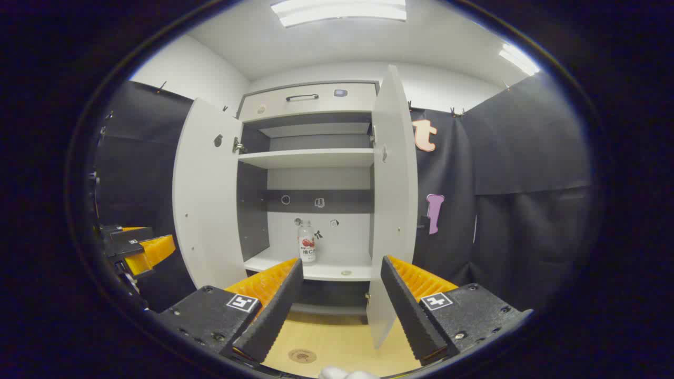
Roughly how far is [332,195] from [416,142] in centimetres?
71.5

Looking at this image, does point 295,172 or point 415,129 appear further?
point 415,129

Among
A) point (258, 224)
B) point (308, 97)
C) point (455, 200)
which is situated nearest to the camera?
point (308, 97)

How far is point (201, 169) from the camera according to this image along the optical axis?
14.13 inches

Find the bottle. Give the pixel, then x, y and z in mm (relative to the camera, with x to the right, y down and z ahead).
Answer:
[307, 241], at (-115, 208, 618)

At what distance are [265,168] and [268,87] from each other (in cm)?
127.5

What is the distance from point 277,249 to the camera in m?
0.714

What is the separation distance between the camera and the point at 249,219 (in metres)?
0.608

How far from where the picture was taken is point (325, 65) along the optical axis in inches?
46.46

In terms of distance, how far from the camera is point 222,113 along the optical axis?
40.0 cm

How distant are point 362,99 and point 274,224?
0.665m

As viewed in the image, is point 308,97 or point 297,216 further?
point 297,216

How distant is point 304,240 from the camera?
2.021 ft

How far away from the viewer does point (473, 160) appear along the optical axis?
2.904ft

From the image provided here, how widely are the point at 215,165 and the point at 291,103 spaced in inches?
12.61

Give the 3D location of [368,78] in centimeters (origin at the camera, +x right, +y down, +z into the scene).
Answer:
(26.2, -110.4, 110.2)

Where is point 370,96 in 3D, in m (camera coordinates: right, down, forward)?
(0.099, -0.338, 0.431)

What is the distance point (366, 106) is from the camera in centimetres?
42.7
